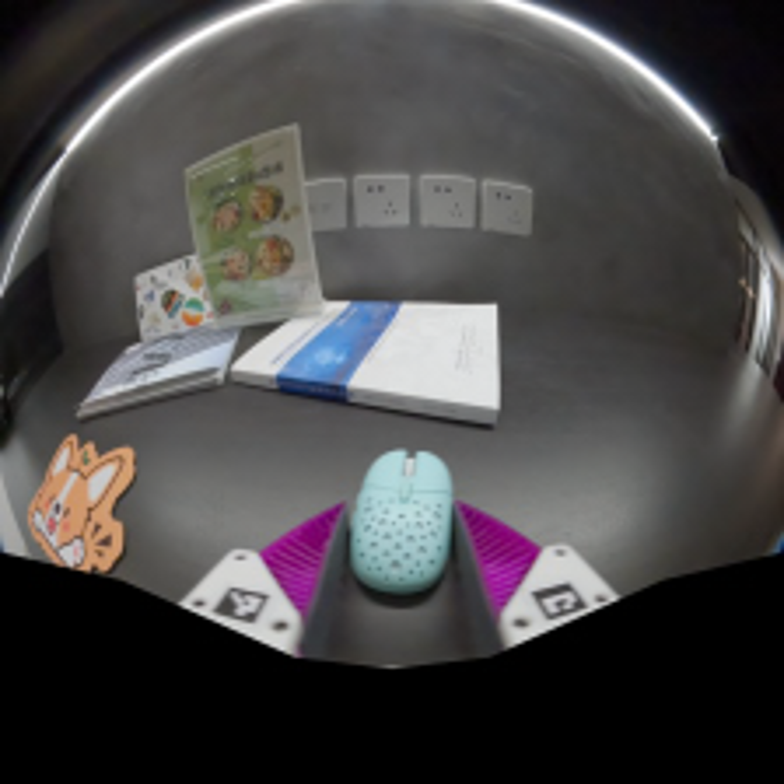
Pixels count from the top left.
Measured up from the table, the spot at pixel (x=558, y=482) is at 0.000 metres.
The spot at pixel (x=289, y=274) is 0.090 metres above the table.
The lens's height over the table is 0.182 metres.
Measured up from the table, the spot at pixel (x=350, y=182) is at 0.225 metres.
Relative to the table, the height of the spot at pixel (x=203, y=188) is 0.264 metres.
